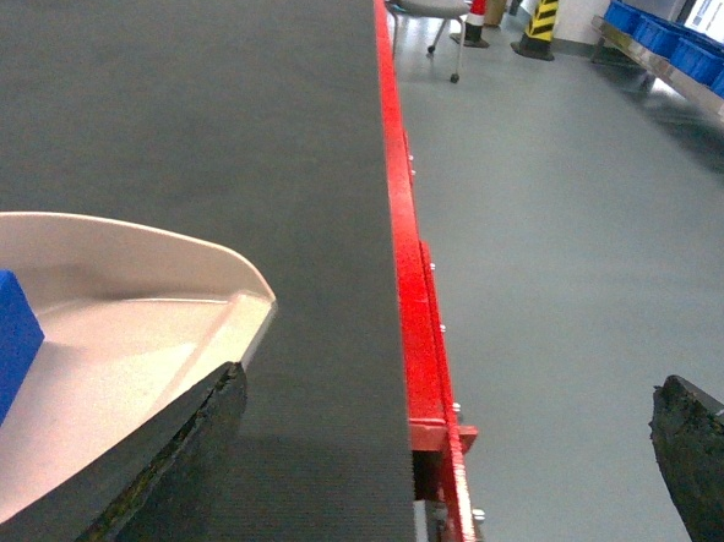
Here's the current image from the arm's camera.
> Give me the range from the camera to the blue crate near (20,330). I need it in centimeters. Leave out the unit.
23.7
> How far should you strafe to line up with the blue crate near (20,330), in centimeters? Leave out the unit. Positive means left.
+19.5
